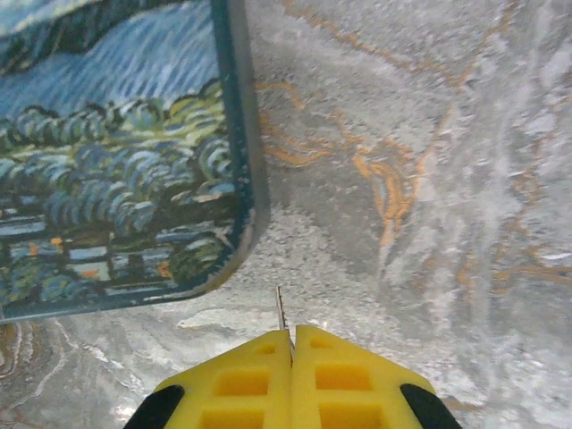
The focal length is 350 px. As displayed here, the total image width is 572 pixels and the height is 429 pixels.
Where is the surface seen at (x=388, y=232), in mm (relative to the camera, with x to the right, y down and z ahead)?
(38, 7, 132)

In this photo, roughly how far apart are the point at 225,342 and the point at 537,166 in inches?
5.34

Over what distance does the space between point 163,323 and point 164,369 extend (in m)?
0.018

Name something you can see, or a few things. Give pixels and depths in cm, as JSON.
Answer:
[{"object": "key", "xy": [280, 311], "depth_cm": 13.2}]

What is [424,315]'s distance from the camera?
13.2 centimetres

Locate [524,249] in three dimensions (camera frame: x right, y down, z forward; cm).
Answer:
(8.9, 1.3, 13.0)

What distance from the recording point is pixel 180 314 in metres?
0.134

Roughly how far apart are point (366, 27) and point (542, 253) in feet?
0.354

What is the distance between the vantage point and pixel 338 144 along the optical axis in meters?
0.132

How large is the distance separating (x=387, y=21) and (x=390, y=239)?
3.23 inches

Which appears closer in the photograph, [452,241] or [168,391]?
[168,391]

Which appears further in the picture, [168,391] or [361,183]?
[361,183]

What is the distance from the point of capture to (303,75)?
13.1 centimetres

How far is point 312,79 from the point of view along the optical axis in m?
0.131

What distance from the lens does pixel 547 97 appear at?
12.9cm

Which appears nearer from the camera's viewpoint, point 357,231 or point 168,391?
point 168,391

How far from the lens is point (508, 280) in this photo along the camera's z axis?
131 millimetres

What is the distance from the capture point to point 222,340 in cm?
13.4
